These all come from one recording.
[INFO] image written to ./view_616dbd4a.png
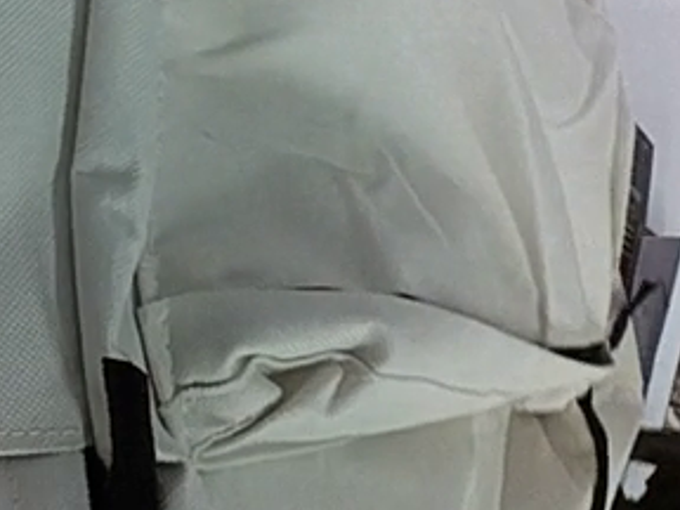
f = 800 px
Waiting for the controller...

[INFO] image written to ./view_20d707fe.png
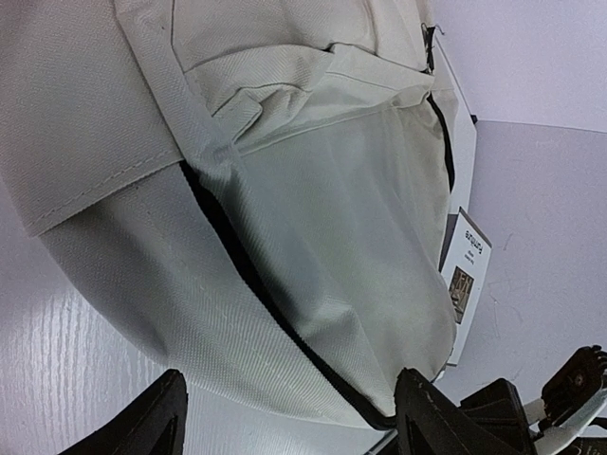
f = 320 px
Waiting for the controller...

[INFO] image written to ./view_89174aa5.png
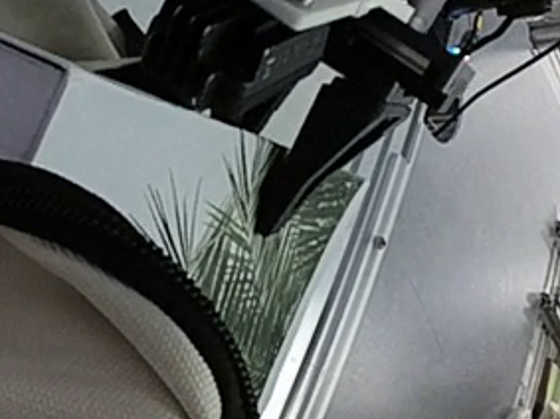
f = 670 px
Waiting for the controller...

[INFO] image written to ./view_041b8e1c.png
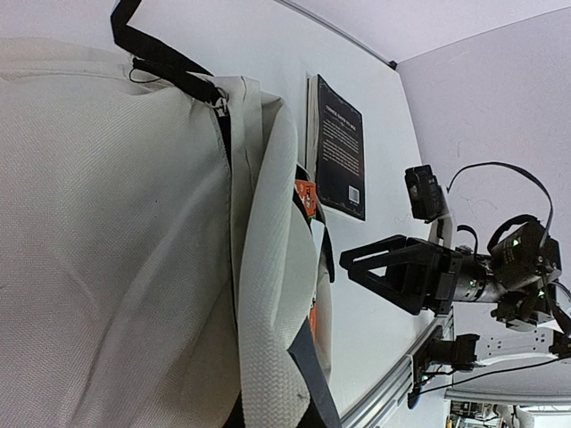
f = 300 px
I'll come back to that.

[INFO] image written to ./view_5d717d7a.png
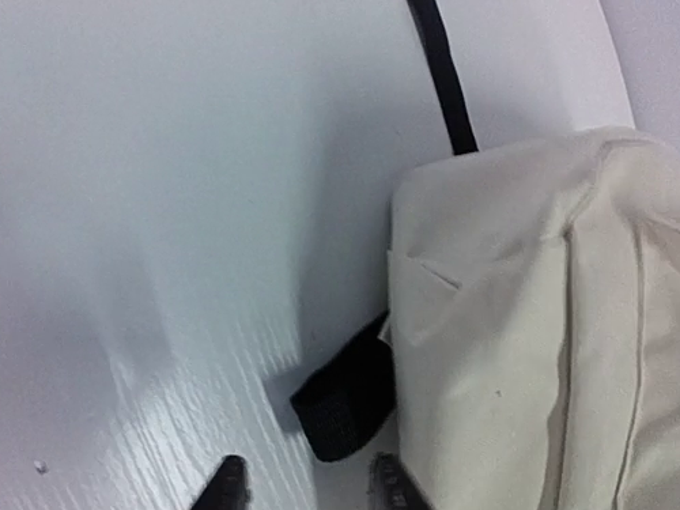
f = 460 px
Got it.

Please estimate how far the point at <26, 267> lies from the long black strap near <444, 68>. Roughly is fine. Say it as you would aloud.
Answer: twenty-three centimetres
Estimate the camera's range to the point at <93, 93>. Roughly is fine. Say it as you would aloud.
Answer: thirteen centimetres
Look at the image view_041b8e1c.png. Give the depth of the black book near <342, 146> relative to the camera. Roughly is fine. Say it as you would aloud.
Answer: forty-seven centimetres
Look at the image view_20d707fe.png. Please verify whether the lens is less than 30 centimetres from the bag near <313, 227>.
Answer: yes
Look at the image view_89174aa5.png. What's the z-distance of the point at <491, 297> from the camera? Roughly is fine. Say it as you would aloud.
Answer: seventy-seven centimetres
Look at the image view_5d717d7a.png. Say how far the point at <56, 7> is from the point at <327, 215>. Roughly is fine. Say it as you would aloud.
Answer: thirteen centimetres
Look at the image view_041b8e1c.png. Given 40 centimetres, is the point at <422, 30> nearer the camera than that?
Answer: no
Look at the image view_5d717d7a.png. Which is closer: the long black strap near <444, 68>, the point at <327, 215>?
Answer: the point at <327, 215>
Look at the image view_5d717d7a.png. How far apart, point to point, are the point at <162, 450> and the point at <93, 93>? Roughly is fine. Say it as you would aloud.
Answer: twelve centimetres
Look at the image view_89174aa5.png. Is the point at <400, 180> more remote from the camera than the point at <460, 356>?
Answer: no
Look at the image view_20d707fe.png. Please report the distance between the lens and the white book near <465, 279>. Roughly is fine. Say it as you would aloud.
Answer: forty-four centimetres
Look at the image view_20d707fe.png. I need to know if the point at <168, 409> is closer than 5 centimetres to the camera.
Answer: no
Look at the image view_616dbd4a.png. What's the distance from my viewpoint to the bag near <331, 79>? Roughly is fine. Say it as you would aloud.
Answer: twenty-one centimetres
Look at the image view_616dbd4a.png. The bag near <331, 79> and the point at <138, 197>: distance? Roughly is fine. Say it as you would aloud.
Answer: seven centimetres
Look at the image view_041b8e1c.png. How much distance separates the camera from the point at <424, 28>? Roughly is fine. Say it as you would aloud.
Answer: sixty-two centimetres
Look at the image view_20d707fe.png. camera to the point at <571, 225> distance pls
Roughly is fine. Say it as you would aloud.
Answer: fifty-five centimetres
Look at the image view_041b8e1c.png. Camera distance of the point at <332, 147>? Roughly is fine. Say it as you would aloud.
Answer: forty-five centimetres
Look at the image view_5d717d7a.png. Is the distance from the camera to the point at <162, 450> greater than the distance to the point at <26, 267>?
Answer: yes
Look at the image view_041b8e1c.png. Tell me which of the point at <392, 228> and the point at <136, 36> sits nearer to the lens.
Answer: the point at <136, 36>
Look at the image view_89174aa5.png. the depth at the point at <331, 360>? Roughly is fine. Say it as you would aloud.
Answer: fifty-three centimetres
